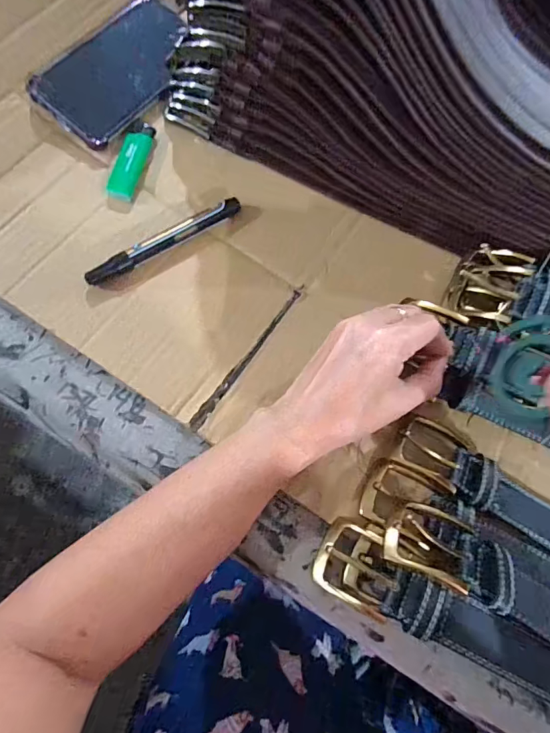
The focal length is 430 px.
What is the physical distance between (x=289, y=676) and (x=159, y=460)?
0.741ft

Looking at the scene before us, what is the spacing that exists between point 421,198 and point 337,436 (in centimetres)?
23.8

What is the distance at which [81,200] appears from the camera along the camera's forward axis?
36.9 cm

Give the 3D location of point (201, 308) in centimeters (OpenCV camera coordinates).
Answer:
(-6.0, -4.7, 34.9)

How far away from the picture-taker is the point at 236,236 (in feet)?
1.248

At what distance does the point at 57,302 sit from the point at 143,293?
0.067 meters

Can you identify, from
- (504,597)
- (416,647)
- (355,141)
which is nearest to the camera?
(504,597)

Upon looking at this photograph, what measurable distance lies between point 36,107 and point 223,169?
174 millimetres

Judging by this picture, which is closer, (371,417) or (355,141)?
(371,417)

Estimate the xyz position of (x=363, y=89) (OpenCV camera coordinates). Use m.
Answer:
(0.068, -0.212, 0.325)

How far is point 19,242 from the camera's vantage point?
0.351 m

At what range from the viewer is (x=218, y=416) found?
31.8 cm

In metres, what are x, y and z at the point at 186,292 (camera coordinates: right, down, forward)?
(-0.072, -0.060, 0.352)

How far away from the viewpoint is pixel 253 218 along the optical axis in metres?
0.387

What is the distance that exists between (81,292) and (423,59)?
31.0 cm

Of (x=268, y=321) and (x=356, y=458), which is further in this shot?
(x=268, y=321)

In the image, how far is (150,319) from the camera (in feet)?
1.110

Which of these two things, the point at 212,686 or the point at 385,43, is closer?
the point at 385,43

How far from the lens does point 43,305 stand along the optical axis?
13.35 inches

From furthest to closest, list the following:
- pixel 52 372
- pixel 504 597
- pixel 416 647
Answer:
pixel 52 372
pixel 416 647
pixel 504 597

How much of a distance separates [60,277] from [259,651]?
1.174 feet

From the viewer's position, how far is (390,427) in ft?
1.081

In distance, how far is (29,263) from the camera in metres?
0.347
